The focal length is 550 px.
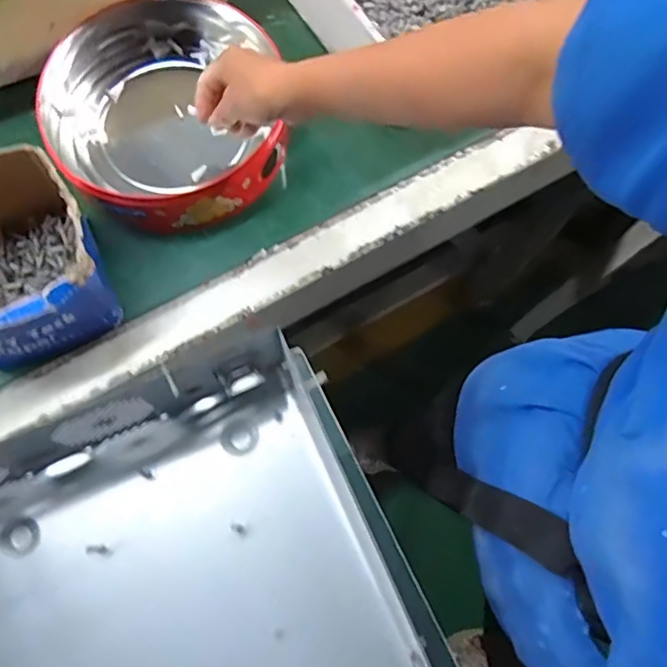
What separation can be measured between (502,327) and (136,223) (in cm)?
97.1

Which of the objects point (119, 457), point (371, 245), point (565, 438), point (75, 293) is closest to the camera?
point (565, 438)

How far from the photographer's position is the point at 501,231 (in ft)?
3.843

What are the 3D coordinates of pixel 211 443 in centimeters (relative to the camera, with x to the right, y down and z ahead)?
(-10.8, 9.7, 48.0)

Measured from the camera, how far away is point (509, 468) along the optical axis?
1.328 feet

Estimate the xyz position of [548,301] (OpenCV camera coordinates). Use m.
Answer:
(0.481, -0.072, 1.259)

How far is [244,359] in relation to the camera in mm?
466

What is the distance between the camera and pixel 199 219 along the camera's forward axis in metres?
0.544

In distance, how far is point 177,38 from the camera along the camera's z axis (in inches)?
24.49

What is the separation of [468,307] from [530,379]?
2.901 feet

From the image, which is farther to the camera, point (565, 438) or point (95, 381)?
point (95, 381)

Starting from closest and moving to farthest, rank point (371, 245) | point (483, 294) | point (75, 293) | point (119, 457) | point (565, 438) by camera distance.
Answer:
point (565, 438)
point (75, 293)
point (119, 457)
point (371, 245)
point (483, 294)

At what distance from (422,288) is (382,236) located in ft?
2.394

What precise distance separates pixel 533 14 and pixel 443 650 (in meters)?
0.455

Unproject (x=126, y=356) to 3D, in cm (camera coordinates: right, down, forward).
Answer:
(-19.3, 2.2, 50.3)

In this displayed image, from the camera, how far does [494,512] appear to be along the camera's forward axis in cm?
39.9

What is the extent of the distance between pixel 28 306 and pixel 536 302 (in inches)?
43.34

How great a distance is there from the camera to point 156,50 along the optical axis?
61.7cm

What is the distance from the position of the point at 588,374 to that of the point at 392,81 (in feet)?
0.800

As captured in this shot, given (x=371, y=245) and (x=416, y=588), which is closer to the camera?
(x=416, y=588)

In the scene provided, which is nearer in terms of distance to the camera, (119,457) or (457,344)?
(119,457)

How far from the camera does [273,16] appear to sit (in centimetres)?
64.2

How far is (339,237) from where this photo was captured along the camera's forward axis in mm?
561
